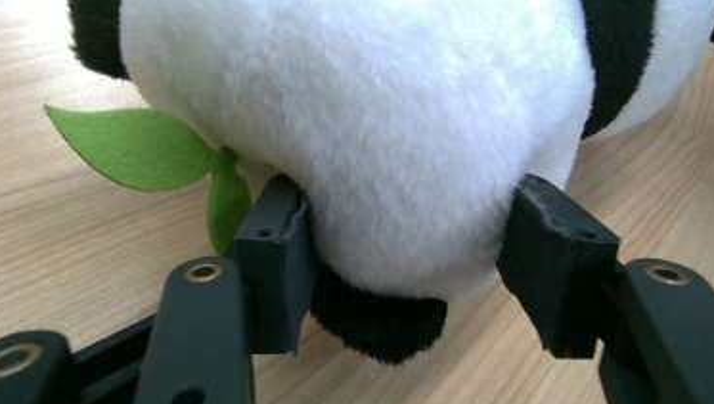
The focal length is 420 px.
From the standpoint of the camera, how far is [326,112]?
0.260 feet

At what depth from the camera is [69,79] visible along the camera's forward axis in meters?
0.170

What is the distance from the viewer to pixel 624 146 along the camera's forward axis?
0.822 feet

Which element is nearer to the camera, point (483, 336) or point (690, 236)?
point (483, 336)

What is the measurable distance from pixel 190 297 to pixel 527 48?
7.8 cm

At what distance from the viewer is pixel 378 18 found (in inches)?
2.97

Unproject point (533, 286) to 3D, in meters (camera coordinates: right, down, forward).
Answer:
(0.033, 0.016, 0.078)

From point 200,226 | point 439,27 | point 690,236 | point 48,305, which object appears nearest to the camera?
point 439,27

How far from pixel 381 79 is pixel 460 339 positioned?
10.5cm

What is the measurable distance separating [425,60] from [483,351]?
0.110m

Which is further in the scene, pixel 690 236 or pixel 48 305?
pixel 690 236

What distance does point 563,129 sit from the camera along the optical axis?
0.308 ft

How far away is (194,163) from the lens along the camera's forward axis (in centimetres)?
10.3

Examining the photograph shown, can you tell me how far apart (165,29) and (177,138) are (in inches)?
1.01

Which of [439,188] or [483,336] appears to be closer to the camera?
[439,188]

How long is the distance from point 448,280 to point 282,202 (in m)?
0.040

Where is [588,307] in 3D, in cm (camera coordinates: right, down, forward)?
(3.9, 1.8, 6.9)

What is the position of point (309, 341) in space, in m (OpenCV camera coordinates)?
(-0.015, 0.044, 0.133)

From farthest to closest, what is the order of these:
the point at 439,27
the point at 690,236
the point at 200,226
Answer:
the point at 690,236 → the point at 200,226 → the point at 439,27

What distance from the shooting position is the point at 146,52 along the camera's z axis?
91mm

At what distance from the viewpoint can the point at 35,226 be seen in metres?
0.132

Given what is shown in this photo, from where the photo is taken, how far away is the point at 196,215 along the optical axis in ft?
0.487

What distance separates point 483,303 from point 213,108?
120 millimetres
